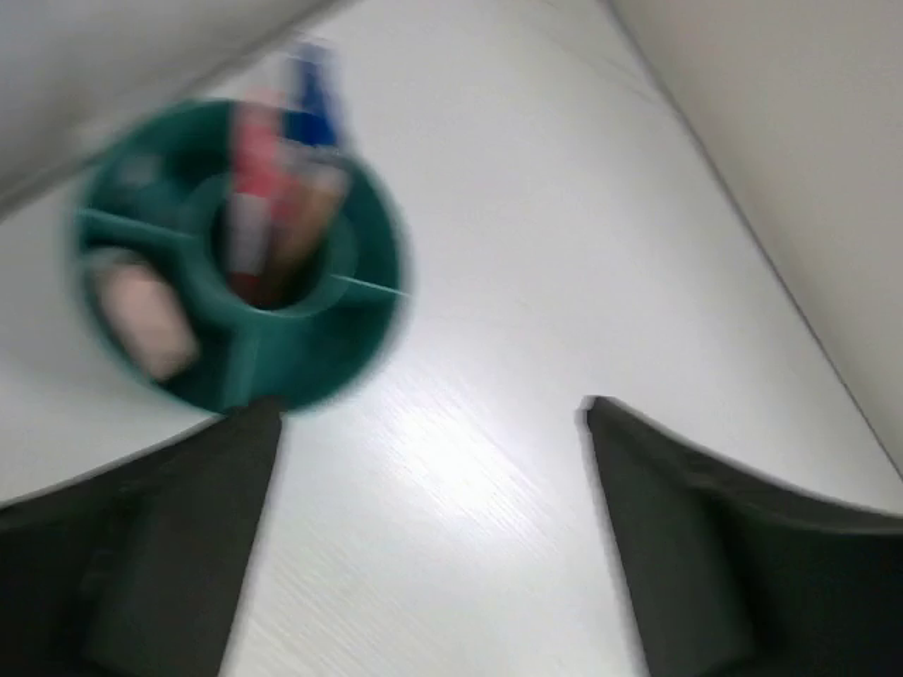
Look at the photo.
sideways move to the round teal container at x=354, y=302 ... left by 46 millimeters
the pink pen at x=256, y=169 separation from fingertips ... 135 millimeters
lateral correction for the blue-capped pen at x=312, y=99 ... left
